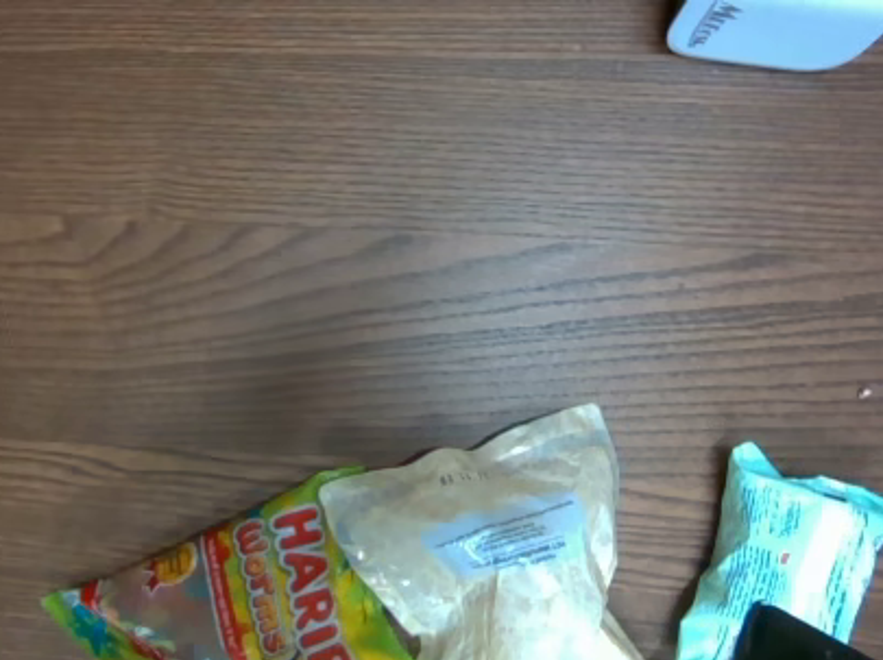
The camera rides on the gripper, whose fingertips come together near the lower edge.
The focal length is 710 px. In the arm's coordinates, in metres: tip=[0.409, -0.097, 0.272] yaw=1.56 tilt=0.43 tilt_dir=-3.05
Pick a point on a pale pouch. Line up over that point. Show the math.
Pale pouch: at (474, 530)
Where the gripper would land: (379, 447)
Offset right in the image ≈ 0.043 m
Offset up in the image ≈ -0.033 m
Image right, in the arm's axes = (cos(yaw), sin(yaw)) = (cos(1.56), sin(1.56)) = (0.011, 1.000)
Image up, in the arm's axes = (-sin(yaw), cos(yaw)) = (-1.000, 0.011)
Move = offset right · image right + offset up · image up = 0.043 · (0.011, 1.000) + (-0.033) · (-1.000, 0.011) = (0.033, 0.043) m
Goal = tip + move = (0.409, -0.097) + (0.033, 0.043) = (0.442, -0.054) m
Distance to move = √(0.033² + 0.043²) = 0.054 m
Lined up before the move (within 0.02 m)? 0.054 ≥ 0.02, so no
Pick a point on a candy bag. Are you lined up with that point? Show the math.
Candy bag: at (236, 628)
Where the gripper would land: (379, 447)
Offset right in the image ≈ -0.065 m
Offset up in the image ≈ -0.081 m
Image right, in the arm's axes = (cos(yaw), sin(yaw)) = (cos(1.56), sin(1.56)) = (0.011, 1.000)
Image up, in the arm's axes = (-sin(yaw), cos(yaw)) = (-1.000, 0.011)
Move = offset right · image right + offset up · image up = -0.065 · (0.011, 1.000) + (-0.081) · (-1.000, 0.011) = (0.080, -0.066) m
Goal = tip + move = (0.409, -0.097) + (0.080, -0.066) = (0.489, -0.163) m
Distance to move = √(0.080² + (-0.066)²) = 0.104 m
Lined up (within 0.02 m)? 0.104 ≥ 0.02, so no
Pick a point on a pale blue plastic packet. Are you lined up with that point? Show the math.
Pale blue plastic packet: at (809, 530)
Where the gripper would land: (379, 447)
Offset right in the image ≈ 0.197 m
Offset up in the image ≈ -0.032 m
Image right, in the arm's axes = (cos(yaw), sin(yaw)) = (cos(1.56), sin(1.56)) = (0.011, 1.000)
Image up, in the arm's axes = (-sin(yaw), cos(yaw)) = (-1.000, 0.011)
Move = offset right · image right + offset up · image up = 0.197 · (0.011, 1.000) + (-0.032) · (-1.000, 0.011) = (0.034, 0.197) m
Goal = tip + move = (0.409, -0.097) + (0.034, 0.197) = (0.443, 0.100) m
Distance to move = √(0.034² + 0.197²) = 0.200 m
Lined up (within 0.02 m)? 0.200 ≥ 0.02, so no
